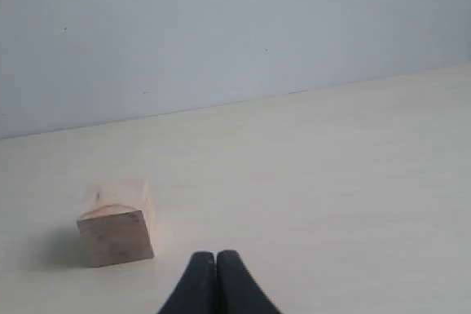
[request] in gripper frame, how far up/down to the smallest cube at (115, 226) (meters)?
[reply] down by 0.10 meters
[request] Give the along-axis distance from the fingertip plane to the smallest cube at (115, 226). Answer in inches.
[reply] 9 inches
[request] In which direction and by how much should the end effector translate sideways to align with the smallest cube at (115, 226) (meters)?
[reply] left by 0.08 meters
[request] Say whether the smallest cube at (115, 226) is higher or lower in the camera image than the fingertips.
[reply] higher
